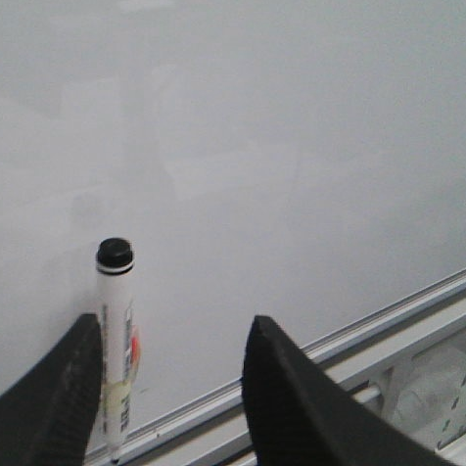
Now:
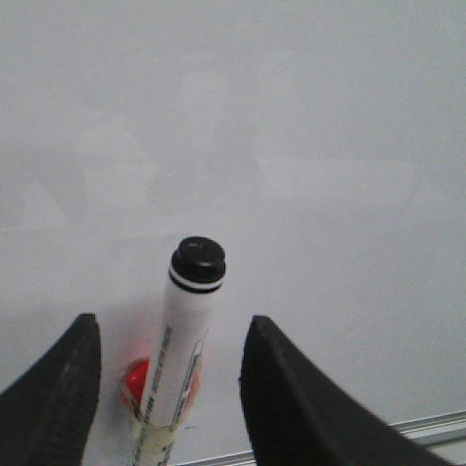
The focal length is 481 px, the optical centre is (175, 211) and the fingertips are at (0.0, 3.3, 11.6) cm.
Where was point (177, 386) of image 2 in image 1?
[120, 347]
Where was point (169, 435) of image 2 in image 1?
[124, 387]
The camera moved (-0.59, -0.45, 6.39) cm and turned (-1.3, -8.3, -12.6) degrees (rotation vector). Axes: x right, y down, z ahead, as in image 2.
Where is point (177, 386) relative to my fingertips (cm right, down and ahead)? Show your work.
Match in image 1: (120, 347)
Lens distortion: small
Corrected for the turn = (120, 347) rotated by (1.3, 8.3, 12.6) degrees = (163, 327)
Parallax in y = 327 - 386 = -59 px
Pixels from centre = 327 - 211 = 116 px
Depth = (focal length × move down - pixels from centre × move ahead) / parallax = (481 × (-0.45) - 116 × 6.39) / (-59) = (-216.45 - 741.24) / (-59) = -957.69 / (-59) = 16.2 cm
Right of the camera = (x - centre x) × depth / focal length = (177 - 175) × 16.2 / 481 = 0.1 cm
Down from the camera = (y - centre y) × depth / focal length = (386 - 211) × 16.2 / 481 = 5.9 cm
Offset = (right, down, depth) - fingertips = (0.1, 5.9, 16.2) - (0.0, 3.3, 11.6) = (0.1, 2.6, 4.6) cm
Between the fingers? no
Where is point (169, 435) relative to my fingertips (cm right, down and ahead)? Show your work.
Match in image 1: (124, 387)
Lens distortion: small
Corrected for the turn = (124, 387) rotated by (1.3, 8.3, 12.6) degrees = (158, 366)
Parallax in y = 366 - 435 = -69 px
Pixels from centre = 366 - 211 = 155 px
Depth = (focal length × move down - pixels from centre × move ahead) / parallax = (481 × (-0.45) - 155 × 6.39) / (-69) = (-216.45 - 990.45) / (-69) = -1206.9 / (-69) = 17.5 cm
Right of the camera ≈ -0.2 cm
Down from the camera ≈ 8.0 cm
Offset = (right, down, depth) - fingertips = (-0.2, 8.0, 17.5) - (0.0, 3.3, 11.6) = (-0.2, 4.7, 5.9) cm
Between the fingers? no
